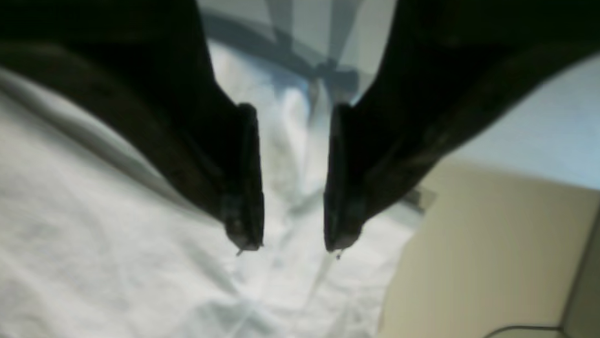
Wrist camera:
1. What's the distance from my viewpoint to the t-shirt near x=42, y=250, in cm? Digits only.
20.8
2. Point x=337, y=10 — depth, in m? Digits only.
0.200
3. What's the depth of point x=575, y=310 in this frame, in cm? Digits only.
26.1
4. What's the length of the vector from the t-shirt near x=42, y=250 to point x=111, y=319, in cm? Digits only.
6.0
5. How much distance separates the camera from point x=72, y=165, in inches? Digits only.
7.9
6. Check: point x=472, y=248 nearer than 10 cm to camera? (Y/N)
N
